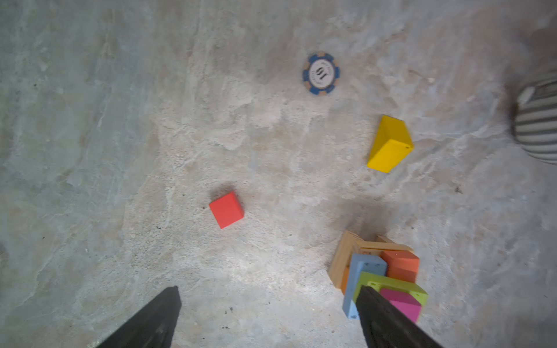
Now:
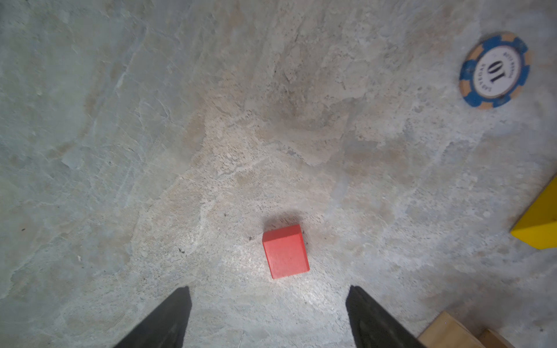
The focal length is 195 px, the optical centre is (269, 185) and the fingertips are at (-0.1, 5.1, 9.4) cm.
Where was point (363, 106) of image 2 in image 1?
[253, 107]
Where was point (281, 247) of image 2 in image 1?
[221, 206]
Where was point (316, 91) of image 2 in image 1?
[222, 104]
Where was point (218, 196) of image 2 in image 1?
[176, 183]
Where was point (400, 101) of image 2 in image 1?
[274, 100]
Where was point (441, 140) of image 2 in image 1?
[305, 117]
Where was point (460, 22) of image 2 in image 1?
[293, 50]
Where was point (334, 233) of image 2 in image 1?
[258, 191]
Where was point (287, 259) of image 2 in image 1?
[229, 215]
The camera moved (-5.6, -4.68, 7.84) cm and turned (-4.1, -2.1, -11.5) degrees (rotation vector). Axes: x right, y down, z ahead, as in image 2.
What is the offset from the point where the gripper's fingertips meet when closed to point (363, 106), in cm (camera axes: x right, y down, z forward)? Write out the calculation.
In image 1: (253, 107)
Lens distortion: small
Corrected for the turn = (253, 107) rotated by (4.1, 2.1, 11.5) degrees = (278, 89)
Disparity in x = 278 - 363 = -85 px
Pixels from centre = 278 - 269 = 9 px
Depth = (focal length * move right - pixels from centre * move ahead) / disparity = (195 * (-5.6) - 9 * 7.84) / (-85) = (-1092 - 70.56) / (-85) = -1162.56 / (-85) = 13.7 cm
Right of the camera ≈ 6.6 cm
Down from the camera ≈ -5.2 cm
From the fingertips = (right, down, depth) - fingertips = (6.6, -5.2, 13.7) - (-0.1, 5.1, 9.4) = (6.7, -10.3, 4.3) cm
Would closing now pinch that exact spot? no
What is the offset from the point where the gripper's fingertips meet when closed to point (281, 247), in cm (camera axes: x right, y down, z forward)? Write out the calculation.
In image 1: (221, 206)
Lens distortion: small
Corrected for the turn = (221, 206) rotated by (4.1, 2.1, 11.5) degrees = (227, 183)
Disparity in y = 183 - 247 = -64 px
Pixels from centre = 183 - 185 = -2 px
Depth = (focal length * move down - pixels from centre * move ahead) / disparity = (195 * (-4.68) - (-2) * 7.84) / (-64) = (-912.6 - (-15.68)) / (-64) = -896.92 / (-64) = 14.0 cm
Right of the camera ≈ 0.9 cm
Down from the camera ≈ 4.2 cm
From the fingertips = (right, down, depth) - fingertips = (0.9, 4.2, 14.0) - (-0.1, 5.1, 9.4) = (1.0, -0.9, 4.6) cm
Would closing now pinch that exact spot? no
